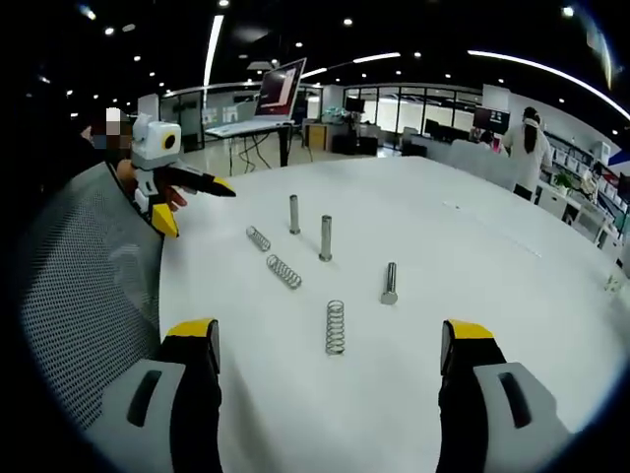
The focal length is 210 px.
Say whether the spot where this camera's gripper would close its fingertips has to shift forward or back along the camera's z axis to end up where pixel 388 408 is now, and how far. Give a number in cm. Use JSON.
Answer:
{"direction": "back", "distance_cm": 1.9}

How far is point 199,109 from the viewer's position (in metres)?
4.096

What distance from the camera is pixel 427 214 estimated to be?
387 mm

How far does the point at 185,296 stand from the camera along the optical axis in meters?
0.191

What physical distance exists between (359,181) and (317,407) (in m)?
0.516

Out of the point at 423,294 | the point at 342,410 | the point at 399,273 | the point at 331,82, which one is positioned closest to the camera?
the point at 342,410

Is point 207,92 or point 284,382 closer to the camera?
point 284,382

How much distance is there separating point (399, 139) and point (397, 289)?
532.3 cm

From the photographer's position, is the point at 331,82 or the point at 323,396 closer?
the point at 323,396

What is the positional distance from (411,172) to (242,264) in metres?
0.658

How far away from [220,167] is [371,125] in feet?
12.167

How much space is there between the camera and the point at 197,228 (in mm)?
318

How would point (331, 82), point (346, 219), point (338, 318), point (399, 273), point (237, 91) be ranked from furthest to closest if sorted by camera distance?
point (331, 82)
point (237, 91)
point (346, 219)
point (399, 273)
point (338, 318)

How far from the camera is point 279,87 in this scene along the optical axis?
674 millimetres

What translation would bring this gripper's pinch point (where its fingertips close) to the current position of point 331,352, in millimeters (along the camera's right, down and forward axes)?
(3, 35, 27)

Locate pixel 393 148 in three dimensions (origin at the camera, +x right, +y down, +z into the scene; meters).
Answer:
(1.712, -2.088, 4.595)

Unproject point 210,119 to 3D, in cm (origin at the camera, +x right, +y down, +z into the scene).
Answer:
(-293.6, -297.0, 426.2)

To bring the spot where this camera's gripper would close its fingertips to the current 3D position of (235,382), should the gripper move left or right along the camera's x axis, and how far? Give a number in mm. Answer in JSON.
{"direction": "left", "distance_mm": 71}

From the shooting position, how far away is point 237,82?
4.250 metres

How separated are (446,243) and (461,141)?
3.592ft

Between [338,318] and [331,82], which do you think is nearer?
[338,318]

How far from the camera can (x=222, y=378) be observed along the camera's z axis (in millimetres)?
121

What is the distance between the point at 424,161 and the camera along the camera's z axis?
941mm

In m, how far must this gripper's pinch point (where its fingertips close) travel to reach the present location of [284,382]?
0.060

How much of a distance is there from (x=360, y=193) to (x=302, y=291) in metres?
0.313

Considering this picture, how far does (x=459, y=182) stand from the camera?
2.128 feet

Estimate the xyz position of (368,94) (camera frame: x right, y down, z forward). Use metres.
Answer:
(1.261, -3.866, 4.747)
